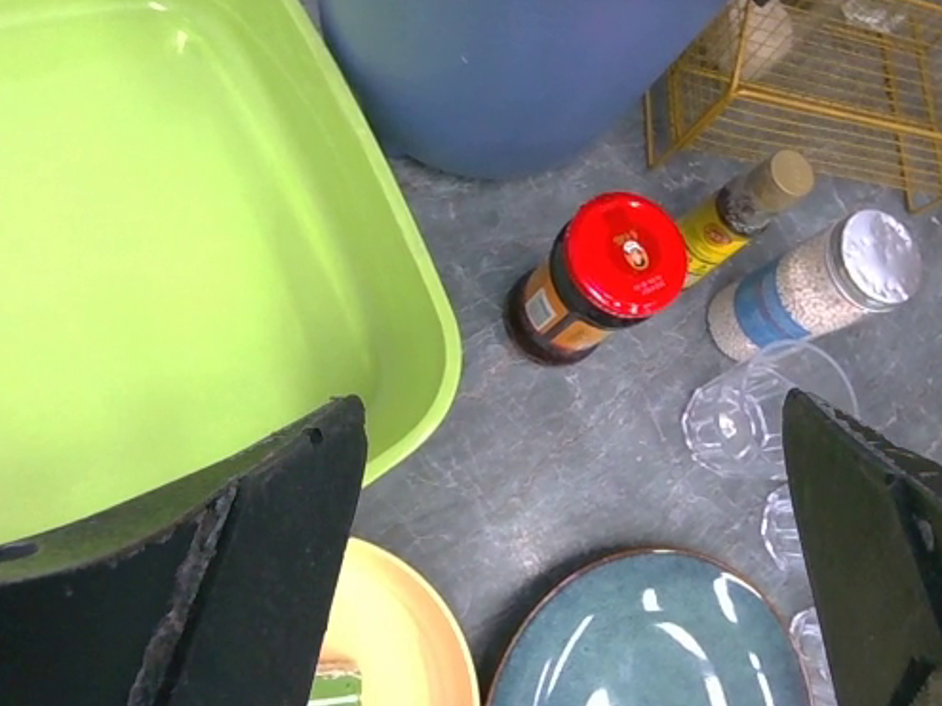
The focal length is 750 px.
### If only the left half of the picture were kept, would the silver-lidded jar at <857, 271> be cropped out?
yes

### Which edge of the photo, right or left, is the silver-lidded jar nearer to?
right

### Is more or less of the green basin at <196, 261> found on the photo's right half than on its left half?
less

